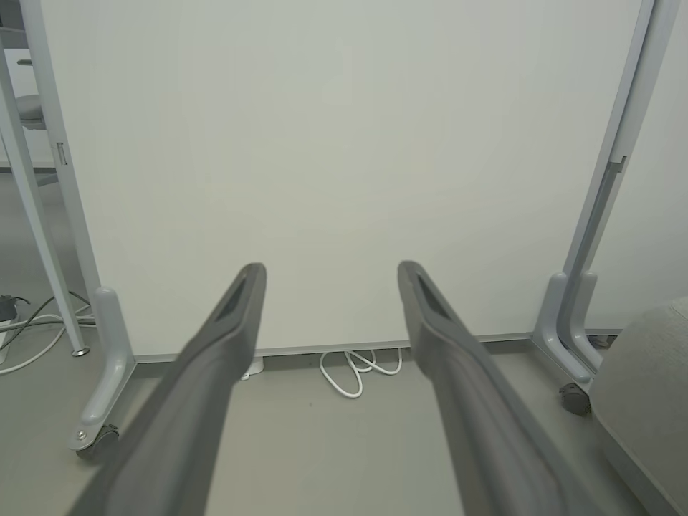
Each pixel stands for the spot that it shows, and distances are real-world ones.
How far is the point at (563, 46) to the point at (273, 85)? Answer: 501 millimeters
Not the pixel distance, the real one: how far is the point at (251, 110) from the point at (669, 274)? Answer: 1026 millimeters
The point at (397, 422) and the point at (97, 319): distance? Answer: 630 millimeters
